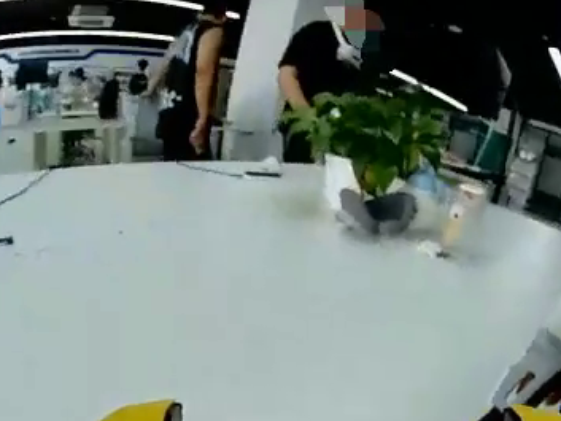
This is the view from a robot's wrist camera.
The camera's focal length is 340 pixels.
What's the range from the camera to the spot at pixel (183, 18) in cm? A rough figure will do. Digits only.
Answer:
440
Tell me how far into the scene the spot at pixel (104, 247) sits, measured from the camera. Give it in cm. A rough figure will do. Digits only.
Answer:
45
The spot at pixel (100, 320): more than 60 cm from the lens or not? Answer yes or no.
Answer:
No
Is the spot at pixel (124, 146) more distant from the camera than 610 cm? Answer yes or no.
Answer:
No
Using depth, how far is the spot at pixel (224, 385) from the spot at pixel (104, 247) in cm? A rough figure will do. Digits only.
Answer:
31
